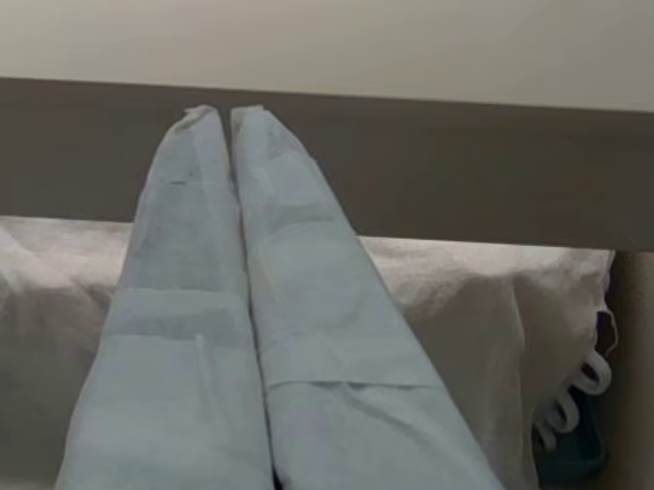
Does point (51, 50) sit beyond the 61 centimeters mark from the camera? Write 1 for yes and 0 for no. -> 0
How far is point (626, 183) from point (384, 147)? -> 12.3 centimeters
Compare the depth of point (496, 412) and point (626, 183); which is closer to the camera? -> point (626, 183)
how far between point (559, 283) and point (508, 445) -> 14.1 centimeters
What is the distance between the camera and point (384, 147)? -> 45.6 centimeters
